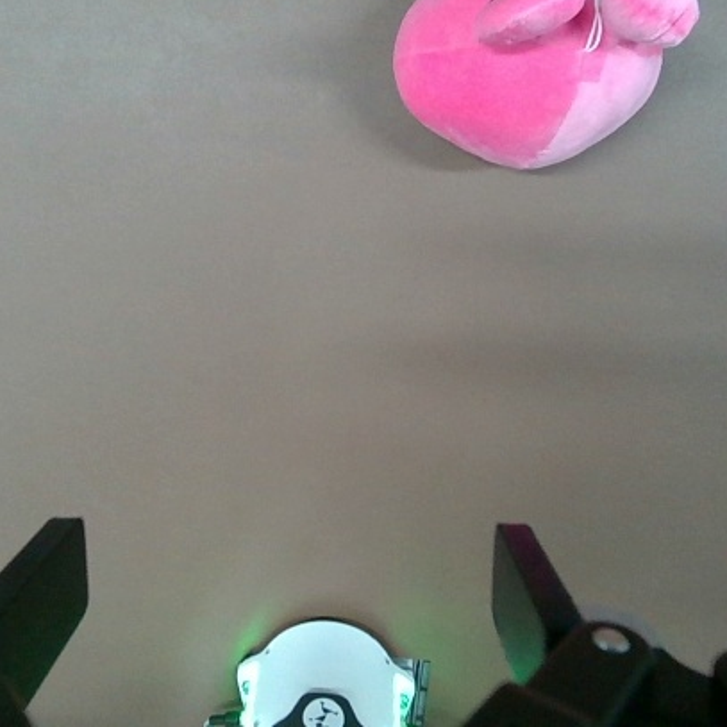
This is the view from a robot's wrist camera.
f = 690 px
Starting from the current fingertip position, how should the arm move in the gripper frame to reach the pink toy? Report lengths in millimetres. Answer: right: 130; up: 194; forward: 278
